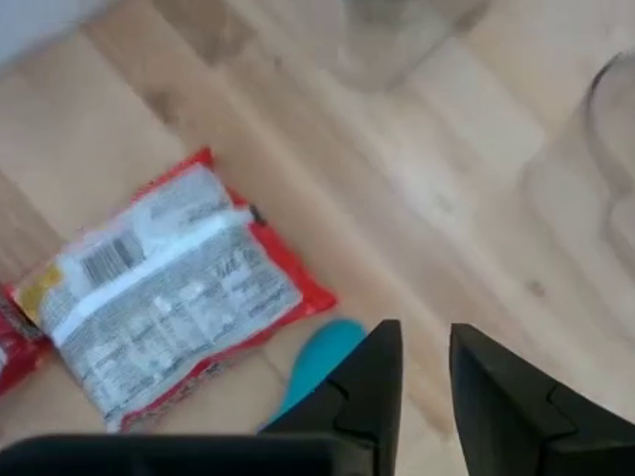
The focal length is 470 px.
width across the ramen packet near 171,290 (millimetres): 118
